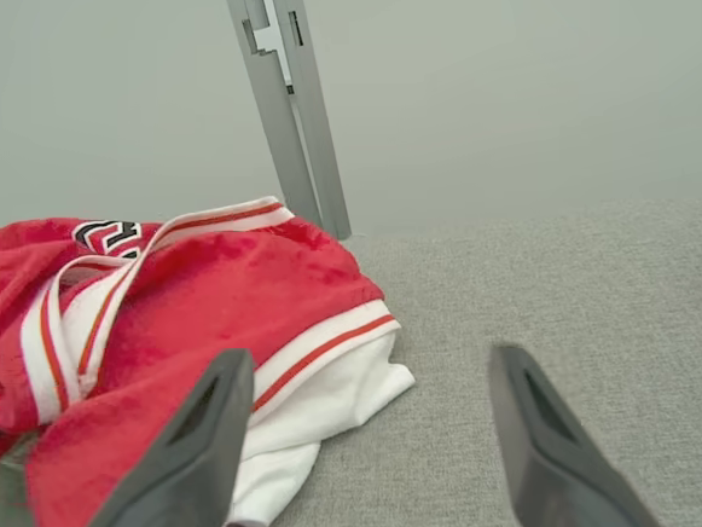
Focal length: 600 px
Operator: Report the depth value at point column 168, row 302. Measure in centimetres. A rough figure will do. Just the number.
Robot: 28
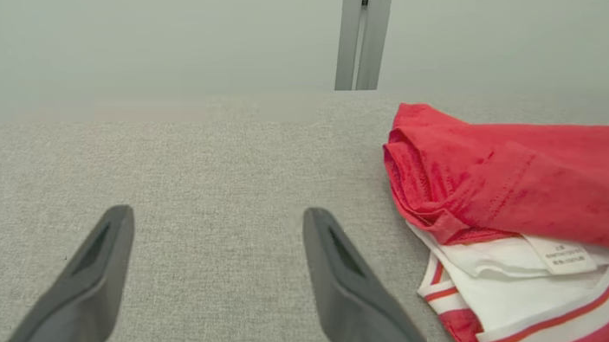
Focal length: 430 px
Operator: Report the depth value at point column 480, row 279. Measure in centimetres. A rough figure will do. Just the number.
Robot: 24
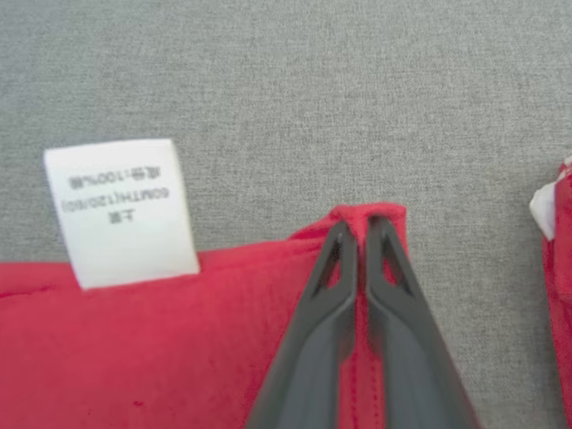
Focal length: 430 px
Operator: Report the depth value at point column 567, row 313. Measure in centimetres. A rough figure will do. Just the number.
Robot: 13
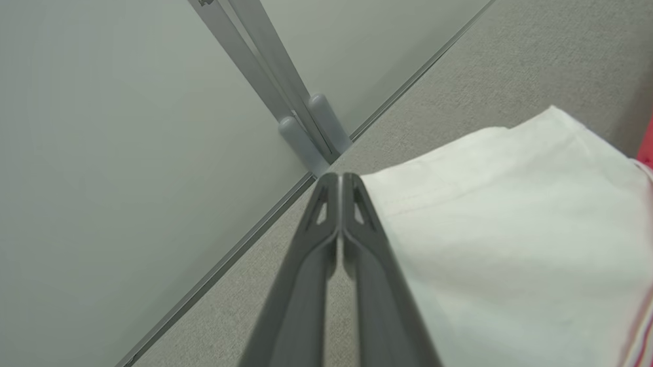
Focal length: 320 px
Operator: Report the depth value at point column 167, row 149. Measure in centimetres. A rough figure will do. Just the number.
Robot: 48
